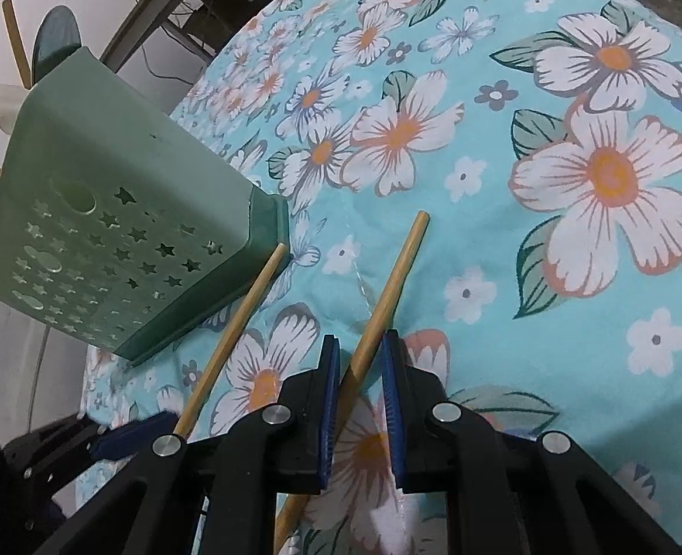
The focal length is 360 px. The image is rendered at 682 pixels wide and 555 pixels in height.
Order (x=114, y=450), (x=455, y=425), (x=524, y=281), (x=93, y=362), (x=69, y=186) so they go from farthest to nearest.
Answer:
(x=93, y=362) > (x=114, y=450) > (x=69, y=186) > (x=524, y=281) > (x=455, y=425)

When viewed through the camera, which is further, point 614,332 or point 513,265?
point 513,265

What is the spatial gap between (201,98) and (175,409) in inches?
16.68

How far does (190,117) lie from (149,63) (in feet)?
5.735

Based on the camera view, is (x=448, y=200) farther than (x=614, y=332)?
Yes

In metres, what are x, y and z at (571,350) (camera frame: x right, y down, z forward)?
(0.061, 0.020, 0.080)

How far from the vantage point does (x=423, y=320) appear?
0.372 ft

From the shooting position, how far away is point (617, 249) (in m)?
0.080

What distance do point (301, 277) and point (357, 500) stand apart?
3.77 inches

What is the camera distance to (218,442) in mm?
73

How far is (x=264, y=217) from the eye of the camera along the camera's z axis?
0.605 ft

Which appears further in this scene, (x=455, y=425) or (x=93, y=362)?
(x=93, y=362)

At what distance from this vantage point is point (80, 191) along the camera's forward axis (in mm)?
120

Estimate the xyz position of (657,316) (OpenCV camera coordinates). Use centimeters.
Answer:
(8.2, 1.2, 6.7)

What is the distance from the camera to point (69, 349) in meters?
1.288

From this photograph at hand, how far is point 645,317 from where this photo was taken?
2.71 inches

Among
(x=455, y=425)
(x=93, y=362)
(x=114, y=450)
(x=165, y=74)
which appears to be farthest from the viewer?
(x=165, y=74)

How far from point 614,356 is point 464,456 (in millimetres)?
49

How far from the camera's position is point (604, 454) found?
2.52 inches

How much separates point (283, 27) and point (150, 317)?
363mm

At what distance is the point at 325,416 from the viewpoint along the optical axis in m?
0.083

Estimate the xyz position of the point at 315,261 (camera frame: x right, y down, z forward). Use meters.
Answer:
(-0.011, -0.007, 0.158)

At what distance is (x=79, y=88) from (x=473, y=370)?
0.577 ft
